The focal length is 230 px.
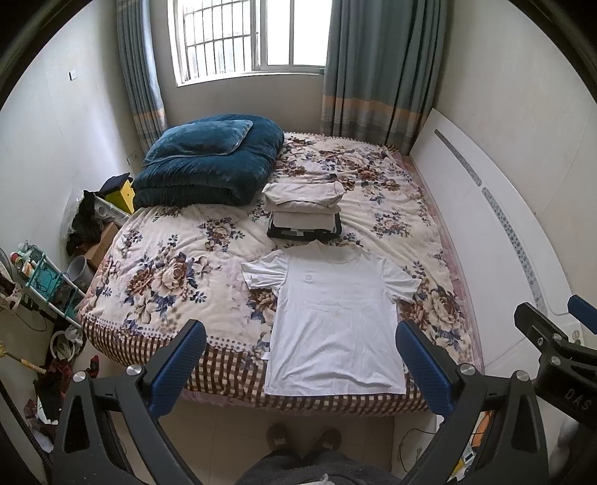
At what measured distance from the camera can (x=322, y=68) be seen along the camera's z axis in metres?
1.535

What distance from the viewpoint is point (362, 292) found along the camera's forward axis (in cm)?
89.3

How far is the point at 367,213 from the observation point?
1.178m

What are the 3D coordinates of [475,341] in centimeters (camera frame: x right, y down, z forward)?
(78.7, 40.2, 74.7)

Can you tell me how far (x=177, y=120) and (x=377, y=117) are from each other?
2040 millimetres

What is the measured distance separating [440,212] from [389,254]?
60.0cm

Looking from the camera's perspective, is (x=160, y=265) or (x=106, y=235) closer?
(x=160, y=265)

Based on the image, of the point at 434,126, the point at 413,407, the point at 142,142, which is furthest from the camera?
the point at 142,142

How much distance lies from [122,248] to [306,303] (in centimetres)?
104.3

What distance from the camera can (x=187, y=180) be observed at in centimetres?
109.9

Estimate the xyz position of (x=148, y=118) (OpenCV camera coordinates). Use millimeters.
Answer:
(-1581, -1399, 1688)

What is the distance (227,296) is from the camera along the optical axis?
858 millimetres

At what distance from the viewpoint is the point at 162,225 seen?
3.570 ft

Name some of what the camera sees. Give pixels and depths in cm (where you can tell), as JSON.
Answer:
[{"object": "rack", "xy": [40, 276]}, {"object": "folded teal duvet", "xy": [208, 164], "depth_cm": 107.8}, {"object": "white T-shirt", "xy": [332, 317], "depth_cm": 82.0}, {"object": "floral bed", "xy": [179, 276], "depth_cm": 89.6}]

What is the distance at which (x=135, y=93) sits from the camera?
1451 mm

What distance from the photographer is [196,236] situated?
104.1 centimetres

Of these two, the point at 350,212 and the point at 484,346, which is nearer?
the point at 484,346

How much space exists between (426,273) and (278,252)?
703mm
